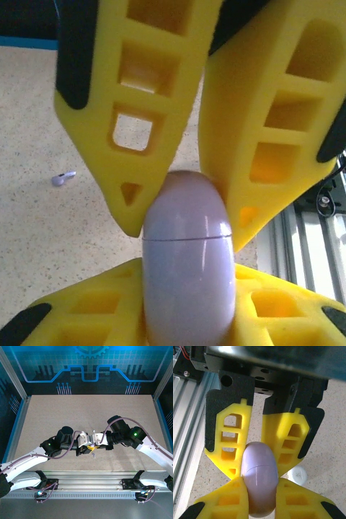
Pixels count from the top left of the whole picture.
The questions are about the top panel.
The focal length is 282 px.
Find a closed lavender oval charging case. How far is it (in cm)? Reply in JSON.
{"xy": [188, 267], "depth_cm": 5.4}
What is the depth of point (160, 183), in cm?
6.1
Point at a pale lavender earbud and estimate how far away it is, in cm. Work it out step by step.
Position in the image: (62, 178)
Endpoints: (52, 182), (74, 175)
Span in pixels = √((74 - 52)² + (182 - 175)²) = 23 px
Actual span ≈ 3.0 cm
Depth = focal length × actual span / span in pixels = 282 × 3.0 / 23 = 36.8 cm
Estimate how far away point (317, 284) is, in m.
0.307
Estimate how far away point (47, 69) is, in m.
0.575
